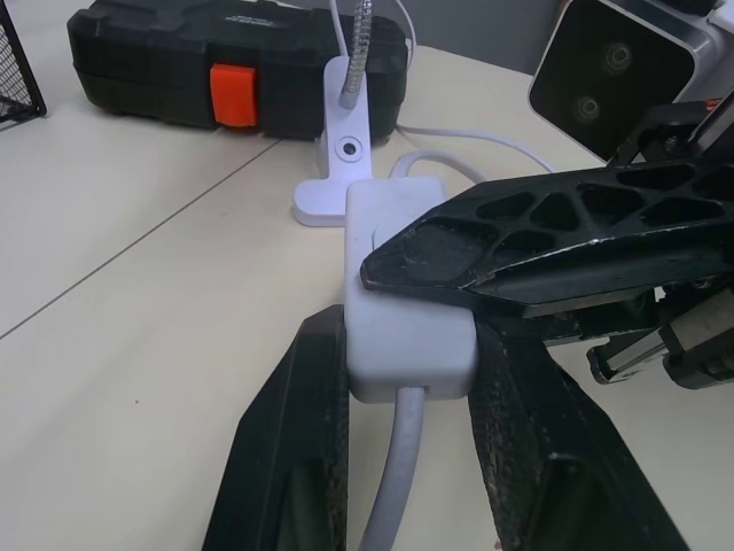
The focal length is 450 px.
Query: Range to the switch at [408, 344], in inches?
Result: around 3.1 inches
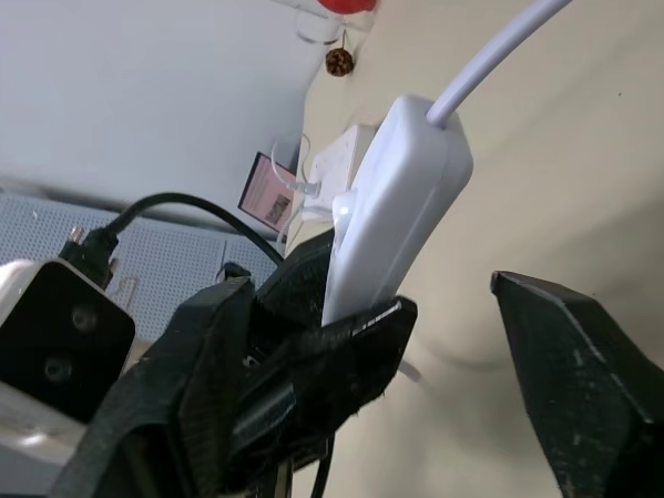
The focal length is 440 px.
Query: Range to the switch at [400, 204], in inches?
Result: around 3.1 inches
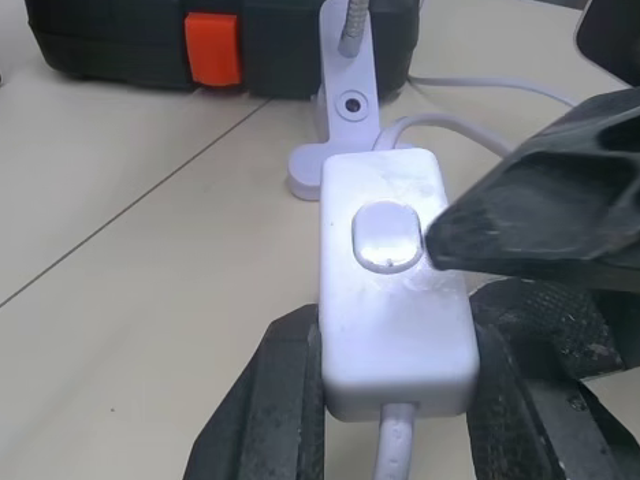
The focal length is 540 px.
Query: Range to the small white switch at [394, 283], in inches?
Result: around 3.3 inches
